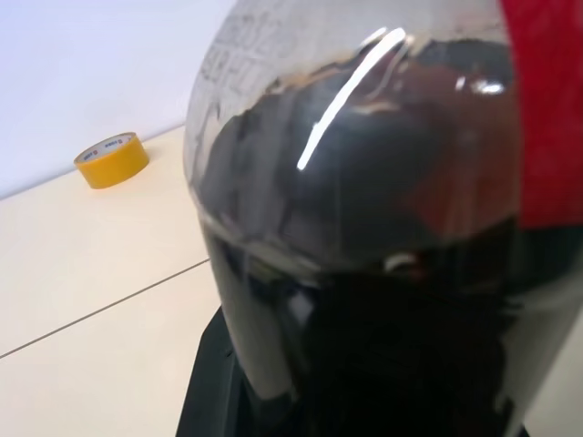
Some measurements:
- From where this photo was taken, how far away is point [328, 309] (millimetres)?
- 100 mm
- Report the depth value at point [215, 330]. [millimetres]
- 71 mm
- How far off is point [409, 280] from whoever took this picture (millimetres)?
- 106 mm
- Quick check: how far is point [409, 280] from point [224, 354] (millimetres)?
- 64 mm
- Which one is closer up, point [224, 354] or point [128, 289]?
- point [224, 354]
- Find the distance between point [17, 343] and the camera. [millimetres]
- 273 mm
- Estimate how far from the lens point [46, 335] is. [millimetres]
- 271 mm
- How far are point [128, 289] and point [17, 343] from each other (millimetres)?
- 91 mm
